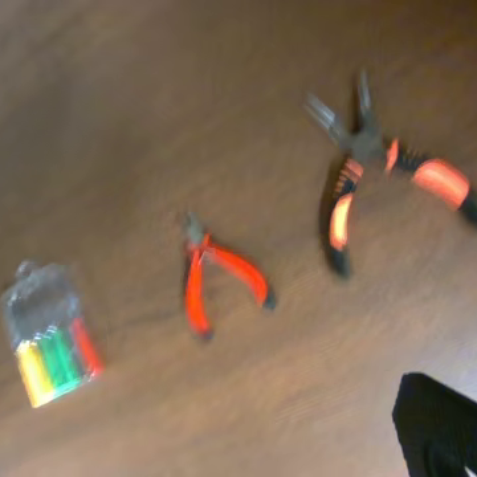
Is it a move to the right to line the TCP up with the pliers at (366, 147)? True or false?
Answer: true
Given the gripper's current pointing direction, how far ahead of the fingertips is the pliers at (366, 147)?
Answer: 27.3 centimetres
